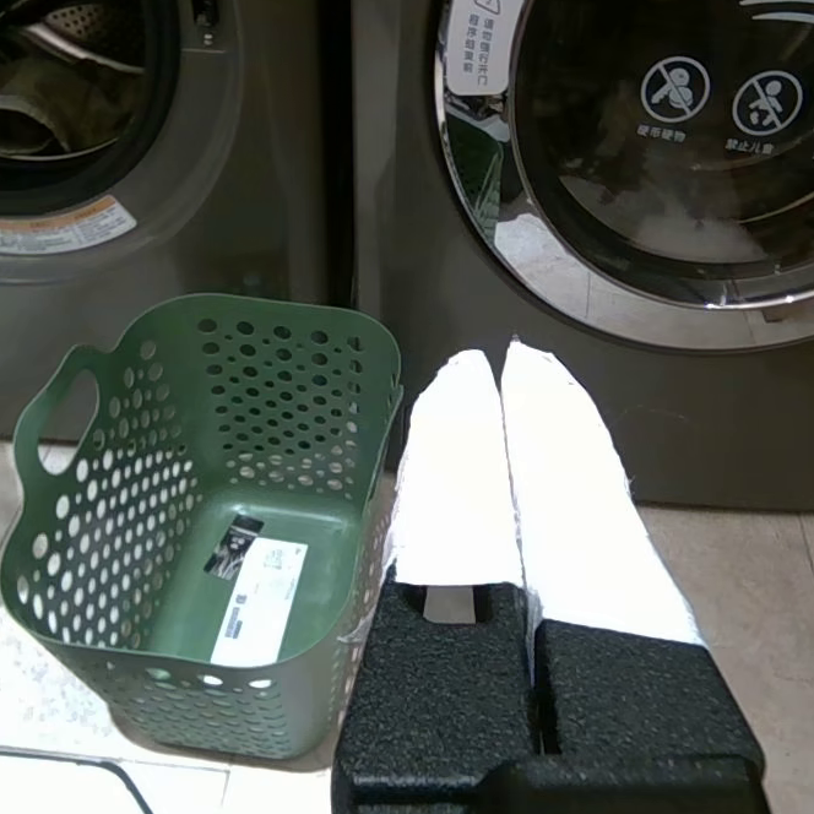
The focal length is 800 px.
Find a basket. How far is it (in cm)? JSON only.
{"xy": [209, 515], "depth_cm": 97.4}
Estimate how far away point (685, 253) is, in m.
0.752
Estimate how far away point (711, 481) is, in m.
0.989
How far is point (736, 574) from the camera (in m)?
0.987
